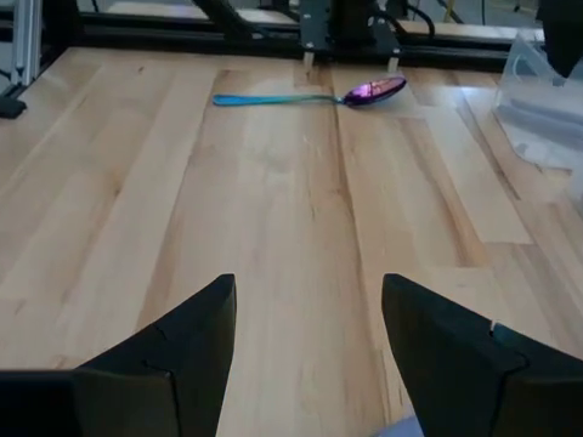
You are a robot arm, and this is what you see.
Query: Give the distance from the end effector fingertips to the iridescent spoon.
Result: 35.5 cm
Query: In image space from the wrist cam, does the gripper go up or down toward the handle located at [222, 98]?
Result: up
Query: Which side of the fingers is the handle located at [222, 98] on, and how far over?
Result: left: 7.0 cm
Query: How far ahead along the tool axis is the handle located at [222, 98] from the TCP?
Result: 34.4 cm
